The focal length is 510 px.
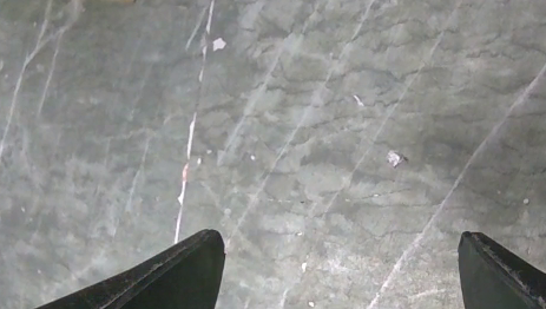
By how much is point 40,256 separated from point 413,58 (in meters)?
0.295

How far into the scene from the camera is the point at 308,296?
236 mm

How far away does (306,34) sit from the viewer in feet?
0.770

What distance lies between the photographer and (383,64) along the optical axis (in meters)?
0.210

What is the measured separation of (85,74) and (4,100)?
3.73 inches

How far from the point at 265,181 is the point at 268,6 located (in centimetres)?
8.2

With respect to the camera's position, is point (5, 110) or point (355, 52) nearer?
point (355, 52)

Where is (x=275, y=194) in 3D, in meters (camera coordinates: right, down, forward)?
(0.002, 0.019, 0.247)

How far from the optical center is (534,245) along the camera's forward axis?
0.173 metres

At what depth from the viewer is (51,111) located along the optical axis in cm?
36.1

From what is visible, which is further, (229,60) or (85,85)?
(85,85)

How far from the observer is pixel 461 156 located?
19.0cm

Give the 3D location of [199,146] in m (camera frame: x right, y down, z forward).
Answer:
(-0.037, -0.004, 0.278)

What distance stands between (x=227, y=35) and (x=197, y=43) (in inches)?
0.80

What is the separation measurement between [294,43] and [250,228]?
92 mm

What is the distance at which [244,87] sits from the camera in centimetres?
25.8

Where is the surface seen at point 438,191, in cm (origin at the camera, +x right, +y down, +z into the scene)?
(6.6, 1.5, 19.6)

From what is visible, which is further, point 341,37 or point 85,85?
point 85,85

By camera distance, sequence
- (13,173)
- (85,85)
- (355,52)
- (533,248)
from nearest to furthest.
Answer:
(533,248) → (355,52) → (85,85) → (13,173)

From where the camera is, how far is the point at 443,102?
19.4 centimetres

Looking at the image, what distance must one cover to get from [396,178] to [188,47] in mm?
136

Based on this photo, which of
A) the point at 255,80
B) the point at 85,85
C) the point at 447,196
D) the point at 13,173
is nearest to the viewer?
the point at 447,196

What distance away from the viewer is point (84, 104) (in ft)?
1.108
